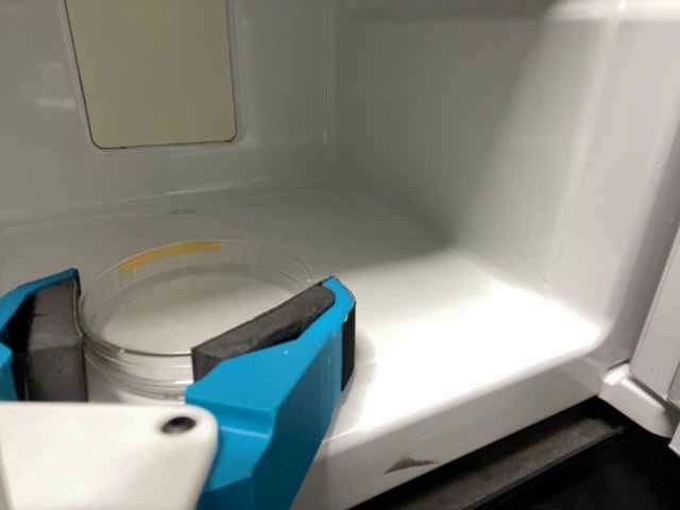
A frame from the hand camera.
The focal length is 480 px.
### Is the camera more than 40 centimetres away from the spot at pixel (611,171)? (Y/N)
N

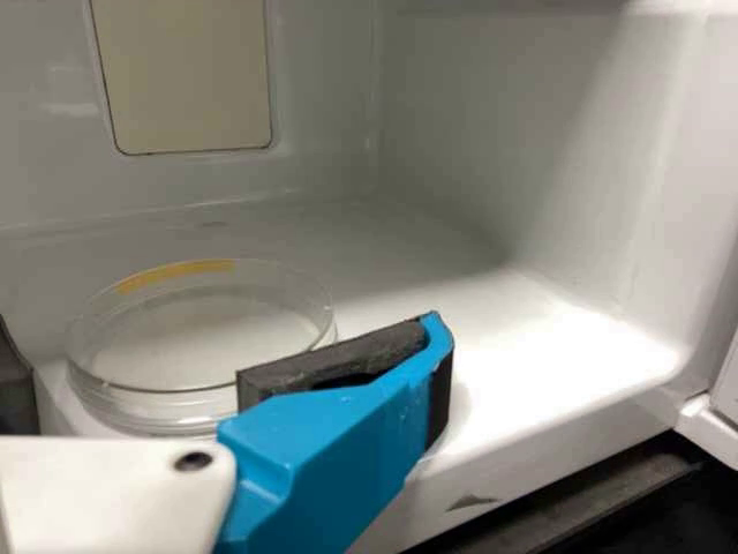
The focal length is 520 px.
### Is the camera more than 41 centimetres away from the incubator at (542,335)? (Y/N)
N

